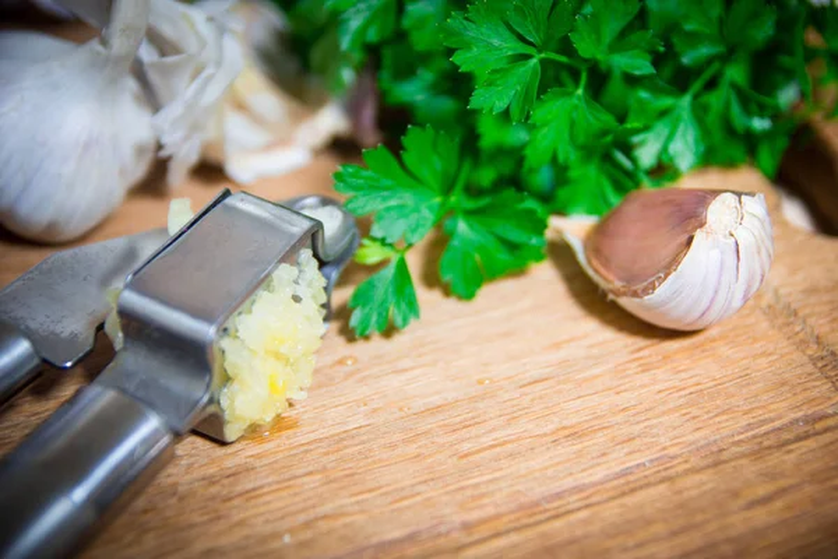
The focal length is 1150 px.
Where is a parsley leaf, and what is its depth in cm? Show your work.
Position in the image: (401, 185)
Opposite edges: (355, 214), (456, 144)
Apparent size = √((456 − 355)² + (214 − 144)²) = 123 px
True size ≈ 2.0 cm
Distance = focal length × true size / apparent size = 1150 × 2.0 / 123 = 18.7 cm
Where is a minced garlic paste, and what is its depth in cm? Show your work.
Position in the image: (273, 345)
Opposite edges: (232, 439), (310, 250)
Apparent size = √((310 − 232)² + (439 − 250)²) = 204 px
True size ≈ 2.9 cm
Distance = focal length × true size / apparent size = 1150 × 2.9 / 204 = 16.3 cm
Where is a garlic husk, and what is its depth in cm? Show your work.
Position in the image: (676, 253)
Opposite edges: (573, 250), (771, 253)
Apparent size = √((771 − 573)² + (253 − 250)²) = 198 px
True size ≈ 3.1 cm
Distance = focal length × true size / apparent size = 1150 × 3.1 / 198 = 18.0 cm
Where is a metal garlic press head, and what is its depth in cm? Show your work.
Position in the image: (210, 298)
Opposite edges: (129, 393), (302, 197)
Apparent size = √((302 − 129)² + (393 − 197)²) = 261 px
True size ≈ 3.6 cm
Distance = focal length × true size / apparent size = 1150 × 3.6 / 261 = 15.9 cm
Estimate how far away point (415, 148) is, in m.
0.187
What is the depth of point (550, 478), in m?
0.170
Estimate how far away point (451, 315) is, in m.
0.194
